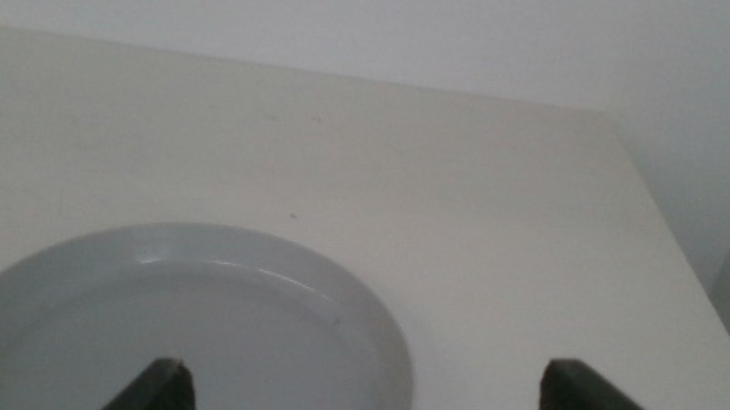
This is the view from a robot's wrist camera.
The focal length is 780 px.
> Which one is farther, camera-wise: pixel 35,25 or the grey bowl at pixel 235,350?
pixel 35,25
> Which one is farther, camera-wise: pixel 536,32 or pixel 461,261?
pixel 536,32
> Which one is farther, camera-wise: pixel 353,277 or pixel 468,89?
pixel 468,89
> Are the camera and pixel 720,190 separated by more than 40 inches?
No.
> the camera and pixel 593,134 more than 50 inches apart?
No.
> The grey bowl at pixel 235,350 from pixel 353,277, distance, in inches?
2.7
